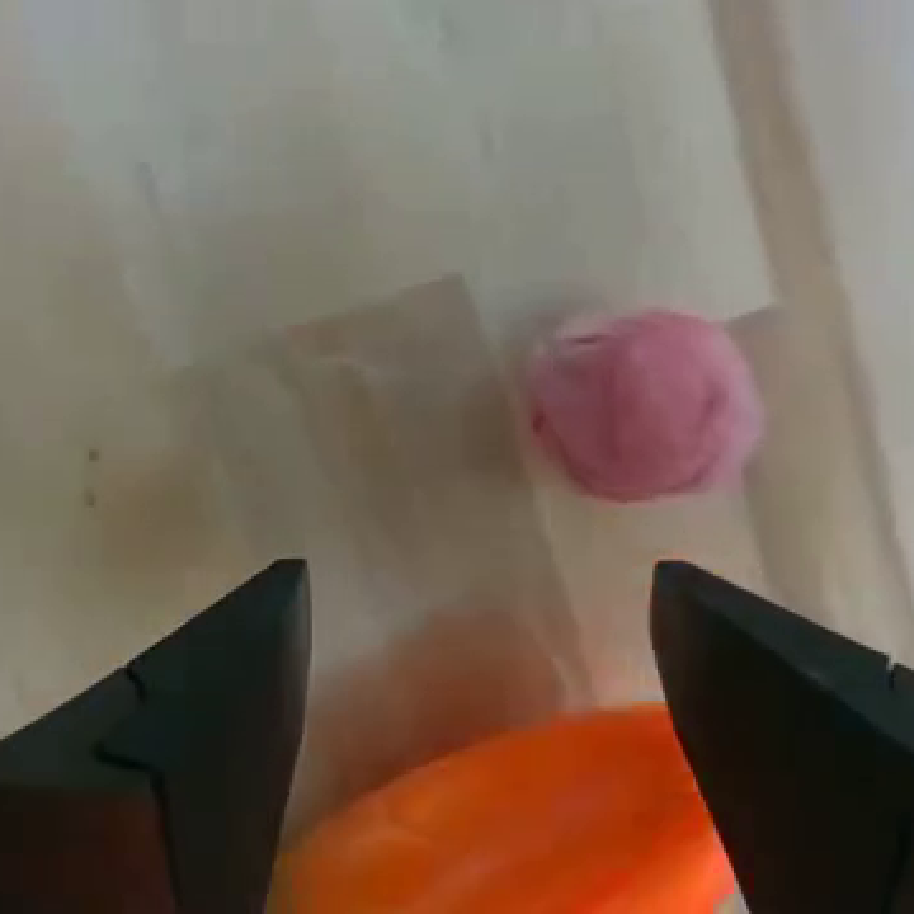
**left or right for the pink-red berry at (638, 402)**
right

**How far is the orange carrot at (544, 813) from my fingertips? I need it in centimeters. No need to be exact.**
The fingertips are 3 centimeters from the orange carrot at (544, 813).

